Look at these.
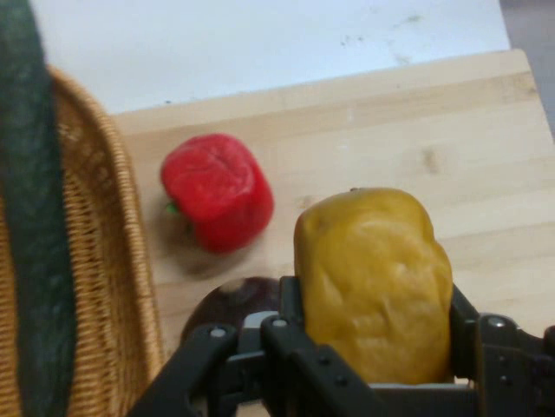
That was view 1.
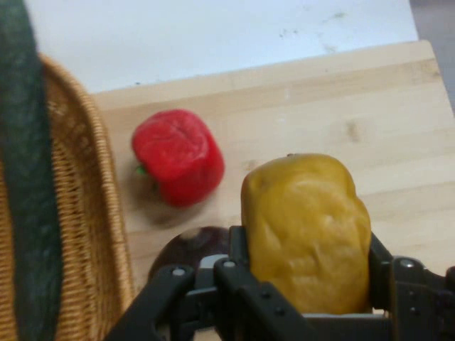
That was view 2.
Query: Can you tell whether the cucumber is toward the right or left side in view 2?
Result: Left
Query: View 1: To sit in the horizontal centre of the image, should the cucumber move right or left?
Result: Right
